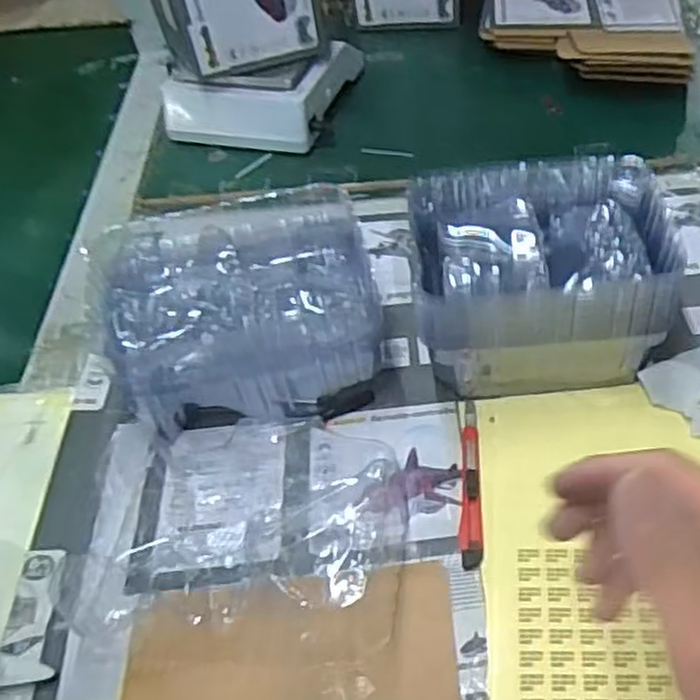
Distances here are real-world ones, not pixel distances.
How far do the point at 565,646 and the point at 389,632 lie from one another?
0.381 ft

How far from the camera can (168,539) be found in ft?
1.774

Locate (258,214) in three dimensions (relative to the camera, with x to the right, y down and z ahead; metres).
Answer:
(-0.072, -0.113, 0.663)

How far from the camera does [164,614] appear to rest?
48.1 centimetres

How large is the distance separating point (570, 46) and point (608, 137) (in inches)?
5.38

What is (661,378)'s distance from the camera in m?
0.560

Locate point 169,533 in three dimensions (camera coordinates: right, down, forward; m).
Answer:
(-0.127, 0.135, 0.548)

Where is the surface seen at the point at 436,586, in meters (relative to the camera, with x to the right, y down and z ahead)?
(0.059, 0.162, 0.477)

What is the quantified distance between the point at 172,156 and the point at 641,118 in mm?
566

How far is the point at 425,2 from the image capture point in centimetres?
108.0

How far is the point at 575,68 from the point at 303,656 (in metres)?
0.782

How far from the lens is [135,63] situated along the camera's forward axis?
114.0 cm

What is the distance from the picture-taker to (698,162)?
0.802 m

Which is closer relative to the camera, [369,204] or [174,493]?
[174,493]

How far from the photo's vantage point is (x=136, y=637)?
481 mm

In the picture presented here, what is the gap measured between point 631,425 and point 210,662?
351mm

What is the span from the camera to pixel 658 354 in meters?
0.598

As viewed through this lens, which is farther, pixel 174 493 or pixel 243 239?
pixel 243 239

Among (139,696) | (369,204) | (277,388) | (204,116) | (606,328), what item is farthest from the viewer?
(204,116)

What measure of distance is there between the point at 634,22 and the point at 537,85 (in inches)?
7.46

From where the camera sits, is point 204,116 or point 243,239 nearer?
point 243,239

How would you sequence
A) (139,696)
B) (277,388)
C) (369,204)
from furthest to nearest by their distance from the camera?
(369,204) > (277,388) > (139,696)

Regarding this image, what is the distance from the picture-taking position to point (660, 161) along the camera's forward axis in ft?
2.660
